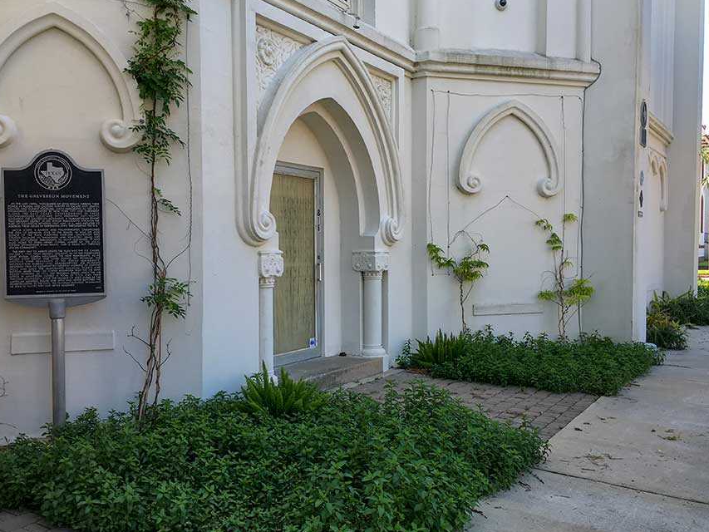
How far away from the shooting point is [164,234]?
560 cm

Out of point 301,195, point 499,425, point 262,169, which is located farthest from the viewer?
point 301,195

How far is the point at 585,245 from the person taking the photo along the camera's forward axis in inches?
379

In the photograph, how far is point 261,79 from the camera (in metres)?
6.33

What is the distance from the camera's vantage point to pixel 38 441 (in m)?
4.53

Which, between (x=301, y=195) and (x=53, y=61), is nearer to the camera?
(x=53, y=61)

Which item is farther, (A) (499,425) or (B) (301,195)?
(B) (301,195)

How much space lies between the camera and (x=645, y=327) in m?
10.3

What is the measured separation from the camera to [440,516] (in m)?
3.56

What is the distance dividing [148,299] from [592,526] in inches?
148

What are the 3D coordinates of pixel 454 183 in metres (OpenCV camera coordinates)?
(1.38, -1.15, 9.08)

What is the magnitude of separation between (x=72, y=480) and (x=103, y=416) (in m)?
1.66

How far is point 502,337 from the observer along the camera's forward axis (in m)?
9.04

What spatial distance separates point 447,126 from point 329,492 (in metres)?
6.44

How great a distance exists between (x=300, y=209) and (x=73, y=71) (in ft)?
10.3

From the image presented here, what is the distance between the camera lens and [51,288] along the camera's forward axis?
5184 mm

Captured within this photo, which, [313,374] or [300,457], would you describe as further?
[313,374]

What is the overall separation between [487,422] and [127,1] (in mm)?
4541

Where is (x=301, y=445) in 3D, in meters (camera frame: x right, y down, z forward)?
(-0.36, 1.21, 4.39)

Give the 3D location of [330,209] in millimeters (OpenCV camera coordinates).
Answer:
(-305, -721, 8293)

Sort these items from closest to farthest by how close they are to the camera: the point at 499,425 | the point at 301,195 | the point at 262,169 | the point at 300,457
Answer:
the point at 300,457, the point at 499,425, the point at 262,169, the point at 301,195

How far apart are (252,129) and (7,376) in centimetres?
297

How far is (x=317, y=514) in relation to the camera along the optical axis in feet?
11.6
